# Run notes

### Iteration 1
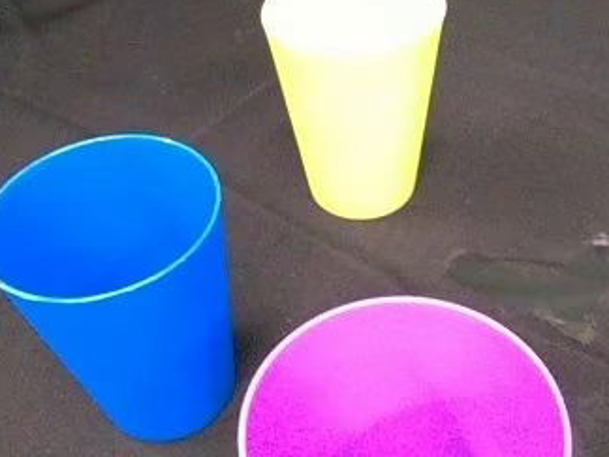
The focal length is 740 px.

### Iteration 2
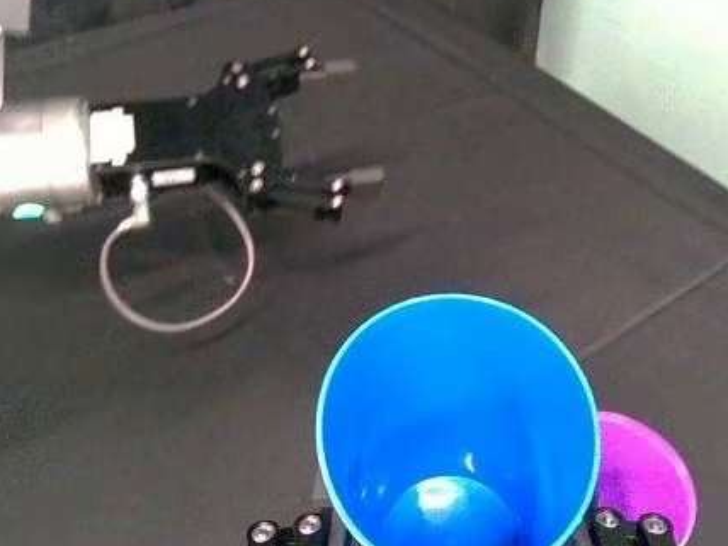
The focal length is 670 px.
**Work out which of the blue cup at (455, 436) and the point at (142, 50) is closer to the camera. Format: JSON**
{"value": "blue cup at (455, 436)"}

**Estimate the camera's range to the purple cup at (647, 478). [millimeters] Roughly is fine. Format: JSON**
{"value_mm": 265}

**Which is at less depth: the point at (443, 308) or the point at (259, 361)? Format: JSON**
{"value": "point at (443, 308)"}

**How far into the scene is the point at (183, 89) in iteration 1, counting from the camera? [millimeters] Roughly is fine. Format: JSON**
{"value_mm": 382}

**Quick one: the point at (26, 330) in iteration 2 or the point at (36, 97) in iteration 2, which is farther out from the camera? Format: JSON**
{"value": "point at (36, 97) in iteration 2"}

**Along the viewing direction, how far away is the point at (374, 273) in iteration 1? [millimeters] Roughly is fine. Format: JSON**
{"value_mm": 280}

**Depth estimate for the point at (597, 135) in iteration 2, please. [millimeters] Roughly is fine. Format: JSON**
{"value_mm": 557}

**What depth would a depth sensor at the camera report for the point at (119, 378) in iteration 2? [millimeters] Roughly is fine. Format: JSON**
{"value_mm": 407}

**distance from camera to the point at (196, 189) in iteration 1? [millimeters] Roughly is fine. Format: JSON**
{"value_mm": 212}

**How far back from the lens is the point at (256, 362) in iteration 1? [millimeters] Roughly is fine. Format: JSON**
{"value_mm": 255}

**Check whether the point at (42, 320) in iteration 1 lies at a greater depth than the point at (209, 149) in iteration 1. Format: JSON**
{"value": false}

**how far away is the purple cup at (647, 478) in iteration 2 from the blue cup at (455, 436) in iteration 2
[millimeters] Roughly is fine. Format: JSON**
{"value_mm": 122}

